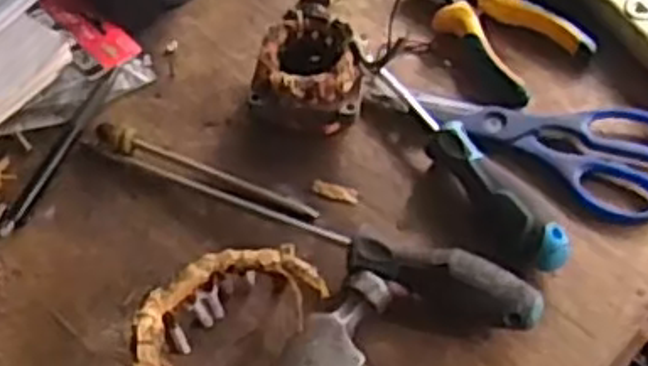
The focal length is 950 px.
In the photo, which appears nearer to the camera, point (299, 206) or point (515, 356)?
point (515, 356)

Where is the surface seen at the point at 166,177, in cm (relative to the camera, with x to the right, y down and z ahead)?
(-10.2, -0.3, 61.0)

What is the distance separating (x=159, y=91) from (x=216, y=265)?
0.182 metres

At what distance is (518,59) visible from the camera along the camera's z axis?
0.664 m

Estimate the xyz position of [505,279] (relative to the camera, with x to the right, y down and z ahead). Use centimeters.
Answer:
(9.9, 5.3, 52.2)

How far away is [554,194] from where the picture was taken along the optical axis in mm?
587

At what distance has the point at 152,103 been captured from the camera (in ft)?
2.125

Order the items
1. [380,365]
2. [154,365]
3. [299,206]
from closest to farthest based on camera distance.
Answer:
[154,365]
[380,365]
[299,206]

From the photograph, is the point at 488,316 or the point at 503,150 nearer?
the point at 488,316

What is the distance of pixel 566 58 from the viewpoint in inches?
25.98

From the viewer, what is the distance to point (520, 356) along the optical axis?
0.537 meters

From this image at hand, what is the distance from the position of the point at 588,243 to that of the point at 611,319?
4.8cm

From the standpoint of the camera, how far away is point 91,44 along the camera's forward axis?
65.9cm

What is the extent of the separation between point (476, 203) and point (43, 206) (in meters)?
0.272

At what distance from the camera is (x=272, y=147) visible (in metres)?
0.630

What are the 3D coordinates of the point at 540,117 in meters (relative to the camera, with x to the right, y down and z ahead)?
(0.141, -0.043, 0.618)

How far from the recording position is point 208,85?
661 mm

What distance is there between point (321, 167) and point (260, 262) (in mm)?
117

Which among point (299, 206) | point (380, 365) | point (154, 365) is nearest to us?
point (154, 365)

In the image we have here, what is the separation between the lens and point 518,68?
0.658 metres

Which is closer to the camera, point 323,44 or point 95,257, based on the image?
point 95,257

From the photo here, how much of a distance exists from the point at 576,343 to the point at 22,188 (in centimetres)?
35.3

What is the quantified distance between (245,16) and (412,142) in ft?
0.546
